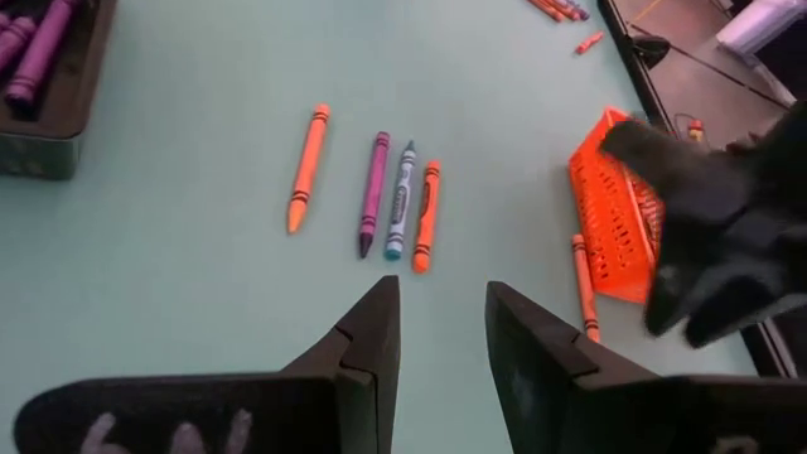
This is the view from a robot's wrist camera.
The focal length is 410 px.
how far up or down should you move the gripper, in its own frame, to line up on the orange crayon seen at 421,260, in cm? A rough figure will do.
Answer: 5 cm down
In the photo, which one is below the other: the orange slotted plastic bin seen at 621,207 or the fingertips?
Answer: the fingertips
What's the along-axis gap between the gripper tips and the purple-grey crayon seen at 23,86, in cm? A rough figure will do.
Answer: 9 cm
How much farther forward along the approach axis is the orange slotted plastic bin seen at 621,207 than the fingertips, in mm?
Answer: 189 mm
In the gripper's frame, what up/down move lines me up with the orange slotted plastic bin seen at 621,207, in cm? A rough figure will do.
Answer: 4 cm down
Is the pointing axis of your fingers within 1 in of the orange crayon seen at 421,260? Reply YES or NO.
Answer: NO
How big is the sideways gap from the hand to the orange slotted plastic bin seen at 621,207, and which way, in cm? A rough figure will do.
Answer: 14 cm right
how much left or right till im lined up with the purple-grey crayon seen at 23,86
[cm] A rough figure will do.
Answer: 18 cm left
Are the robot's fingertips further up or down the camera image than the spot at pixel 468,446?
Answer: up
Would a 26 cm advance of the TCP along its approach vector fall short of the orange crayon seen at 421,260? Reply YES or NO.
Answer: NO
